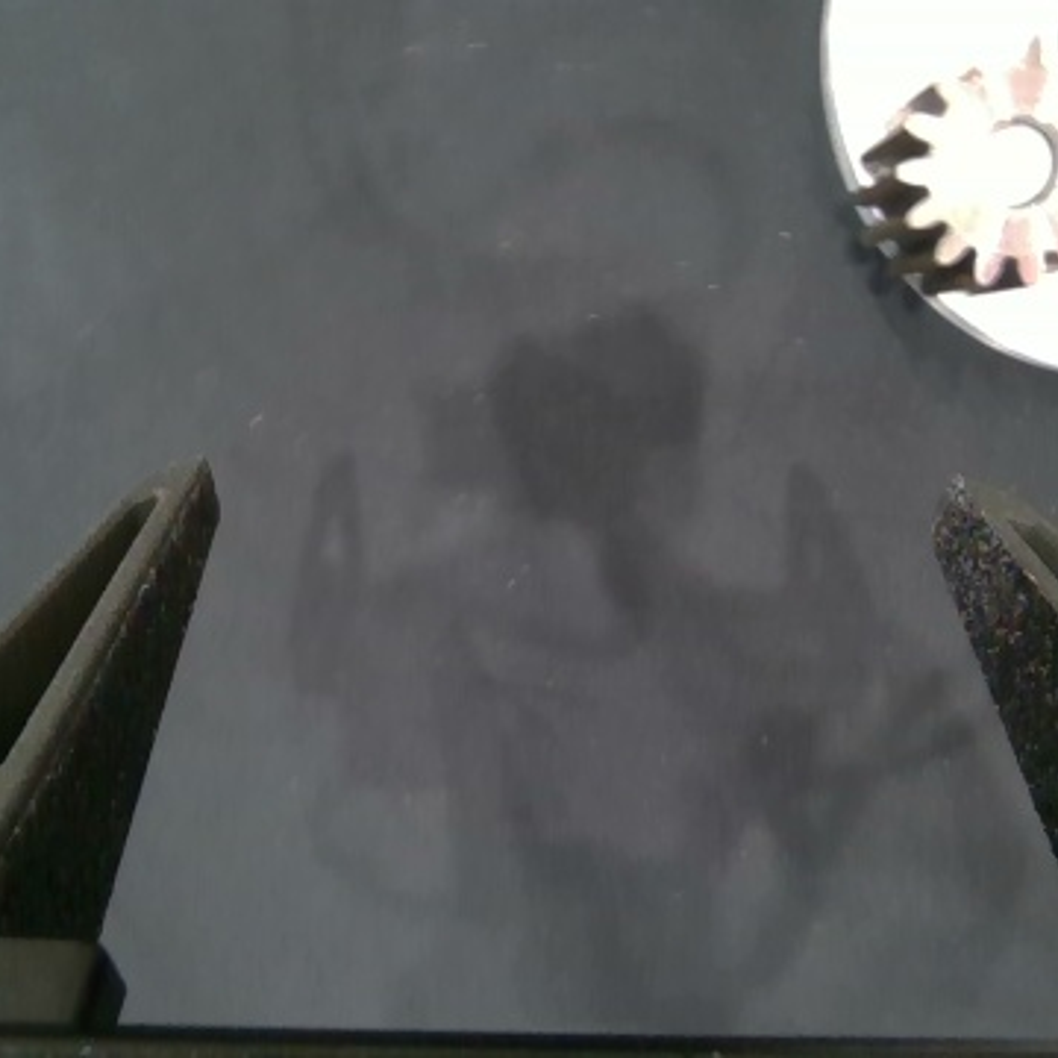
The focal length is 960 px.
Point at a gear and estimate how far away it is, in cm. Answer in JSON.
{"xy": [1003, 166], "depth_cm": 16.9}
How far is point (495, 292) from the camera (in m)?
0.203
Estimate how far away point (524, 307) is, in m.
0.203
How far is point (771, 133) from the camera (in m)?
0.196
